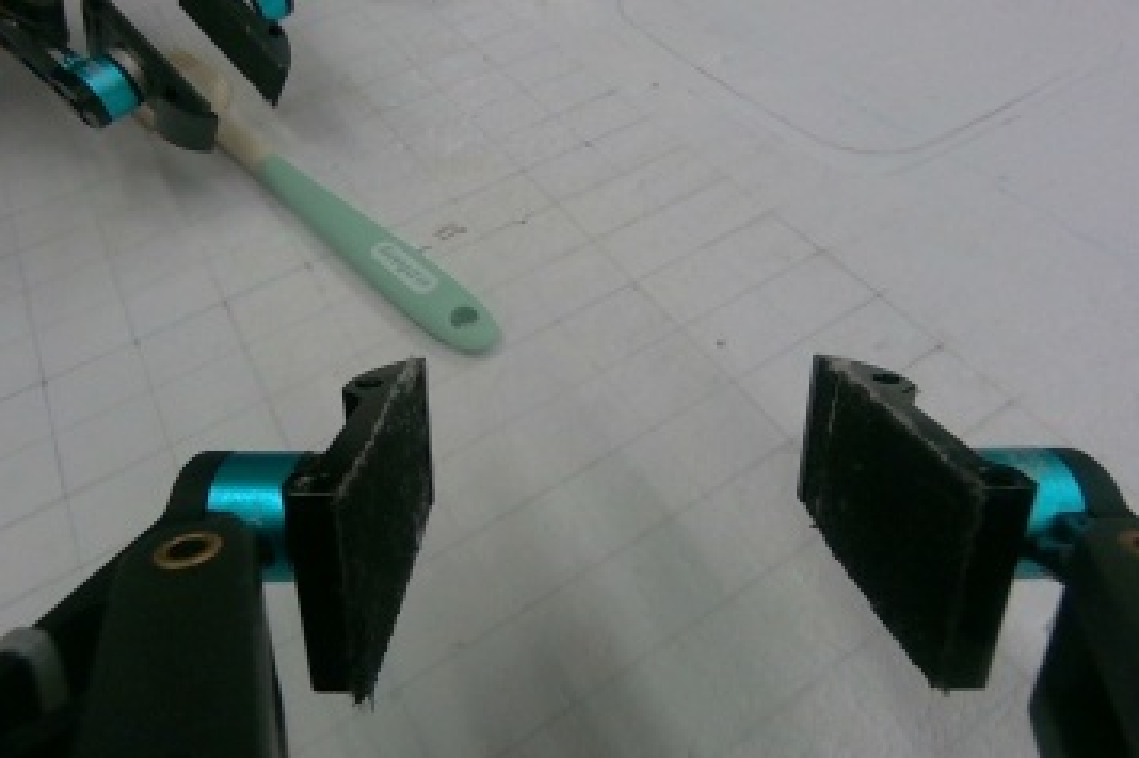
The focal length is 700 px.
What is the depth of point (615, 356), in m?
0.168
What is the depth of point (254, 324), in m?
0.183
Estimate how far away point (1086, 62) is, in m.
0.228
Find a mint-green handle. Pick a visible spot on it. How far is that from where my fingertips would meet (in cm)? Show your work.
Where the fingertips would meet: pixel (603, 423), depth: about 11.2 cm
Mint-green handle: pixel (407, 279), depth: about 18.5 cm
Ahead = object depth - fingertip depth = 18.5 - 11.2 = 7.3 cm
Right of the fingertips: about -4.6 cm
Down from the fingertips: about -3.4 cm
Total distance = sqrt(ahead^2 + right^2 + down^2) = sqrt(7.3^2 + (-4.6)^2 + (-3.4)^2) = 9.3 cm
